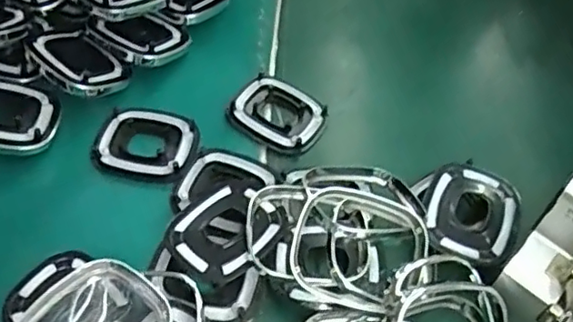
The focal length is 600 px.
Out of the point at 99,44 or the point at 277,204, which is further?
the point at 99,44

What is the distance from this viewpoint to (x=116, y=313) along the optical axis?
1.780 ft

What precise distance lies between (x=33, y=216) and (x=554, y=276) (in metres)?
0.517

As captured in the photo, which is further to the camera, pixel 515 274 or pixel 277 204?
pixel 277 204

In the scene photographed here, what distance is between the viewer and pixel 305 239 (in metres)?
0.586

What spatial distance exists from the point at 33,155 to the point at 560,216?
527 millimetres

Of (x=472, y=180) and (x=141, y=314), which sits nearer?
(x=141, y=314)

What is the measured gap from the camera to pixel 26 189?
639 mm

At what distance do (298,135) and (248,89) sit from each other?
0.283 feet

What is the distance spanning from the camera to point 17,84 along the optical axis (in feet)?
2.274

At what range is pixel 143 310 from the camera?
21.60 inches

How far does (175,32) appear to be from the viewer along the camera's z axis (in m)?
0.741

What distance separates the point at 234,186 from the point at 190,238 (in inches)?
2.87

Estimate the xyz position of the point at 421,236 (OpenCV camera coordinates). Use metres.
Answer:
(0.124, 0.069, 0.555)

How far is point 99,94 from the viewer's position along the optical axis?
2.267ft

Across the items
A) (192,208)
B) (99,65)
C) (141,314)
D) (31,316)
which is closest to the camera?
(31,316)

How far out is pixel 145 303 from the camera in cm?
54.5

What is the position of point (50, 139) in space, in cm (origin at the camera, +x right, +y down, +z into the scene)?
(-25.9, -2.3, 66.1)

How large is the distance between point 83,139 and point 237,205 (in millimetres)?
198

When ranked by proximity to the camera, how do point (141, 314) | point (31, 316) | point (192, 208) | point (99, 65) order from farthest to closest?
point (99, 65), point (192, 208), point (141, 314), point (31, 316)

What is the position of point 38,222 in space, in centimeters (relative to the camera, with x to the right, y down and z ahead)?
(-26.6, 6.6, 64.6)

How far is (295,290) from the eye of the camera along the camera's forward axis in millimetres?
567

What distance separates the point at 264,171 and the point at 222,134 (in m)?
0.087
